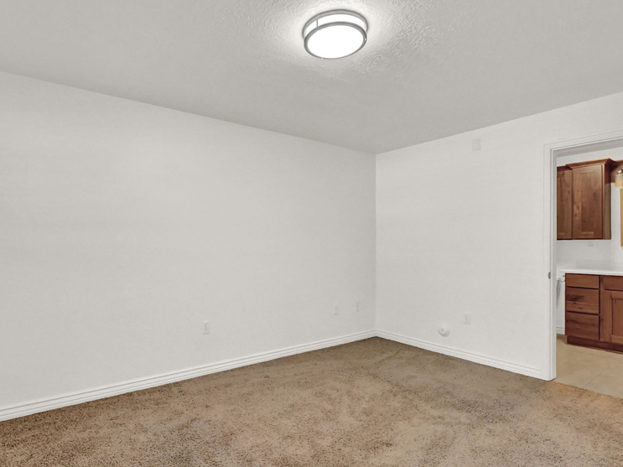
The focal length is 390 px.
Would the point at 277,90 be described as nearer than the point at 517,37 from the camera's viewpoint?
No

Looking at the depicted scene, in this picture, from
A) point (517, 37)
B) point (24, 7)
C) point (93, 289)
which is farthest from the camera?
point (93, 289)

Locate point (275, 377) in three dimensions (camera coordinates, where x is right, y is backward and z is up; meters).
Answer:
(-0.33, -3.43, -1.31)

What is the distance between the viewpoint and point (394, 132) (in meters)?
4.15

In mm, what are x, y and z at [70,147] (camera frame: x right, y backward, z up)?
(-1832, -2871, 642)

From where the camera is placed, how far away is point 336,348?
444 cm

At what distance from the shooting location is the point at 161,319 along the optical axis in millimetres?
3248

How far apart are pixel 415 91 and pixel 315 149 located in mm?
1597

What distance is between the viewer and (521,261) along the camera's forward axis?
371cm

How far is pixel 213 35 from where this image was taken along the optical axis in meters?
2.25

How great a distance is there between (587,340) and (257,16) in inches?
197

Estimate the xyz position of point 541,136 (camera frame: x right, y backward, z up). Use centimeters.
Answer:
(201, -360, 85)

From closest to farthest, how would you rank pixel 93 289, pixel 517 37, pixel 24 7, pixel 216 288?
pixel 24 7 → pixel 517 37 → pixel 93 289 → pixel 216 288

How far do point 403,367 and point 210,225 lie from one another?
230 cm

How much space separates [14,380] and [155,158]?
6.46 feet

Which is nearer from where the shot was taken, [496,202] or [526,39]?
[526,39]

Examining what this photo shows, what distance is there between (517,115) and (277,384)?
3.20 meters

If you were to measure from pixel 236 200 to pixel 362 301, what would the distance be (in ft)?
6.98

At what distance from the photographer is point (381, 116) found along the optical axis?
365 cm

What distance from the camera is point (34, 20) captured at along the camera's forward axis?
6.72 feet

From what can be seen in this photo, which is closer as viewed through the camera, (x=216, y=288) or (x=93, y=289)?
(x=93, y=289)

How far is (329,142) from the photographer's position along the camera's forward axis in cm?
453

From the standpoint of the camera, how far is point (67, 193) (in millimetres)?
2844
